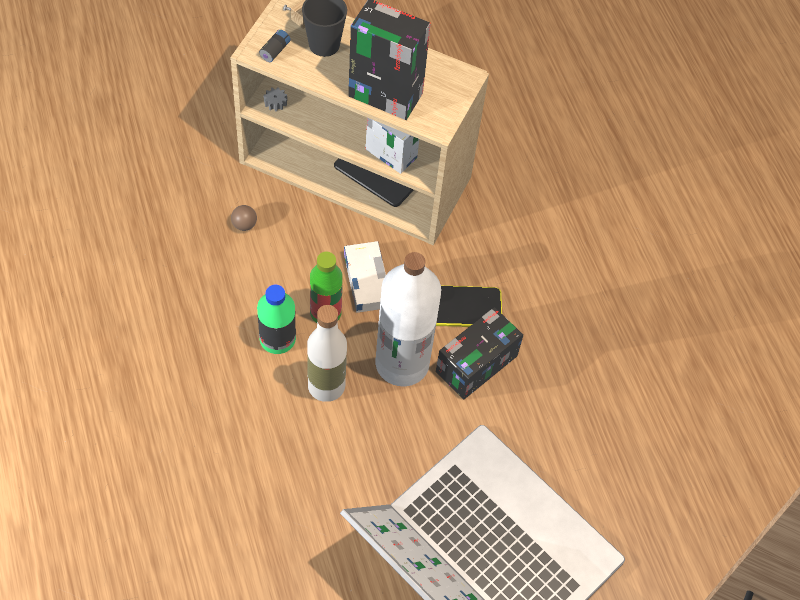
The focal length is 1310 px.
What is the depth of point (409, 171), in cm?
214.3
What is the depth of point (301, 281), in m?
2.196
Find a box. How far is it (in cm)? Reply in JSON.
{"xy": [365, 274], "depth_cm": 217.8}
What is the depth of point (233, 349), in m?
2.125
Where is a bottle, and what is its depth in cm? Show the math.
Pixel: (276, 320)
Edges: (258, 320), (294, 318)
Span in pixels = sqrt((294 - 258)^2 + (320 - 318)^2) = 36 px
Real span: about 5.6 cm
Depth = focal length * real span / span in pixels = 1310 * 5.6 / 36 = 203.8 cm
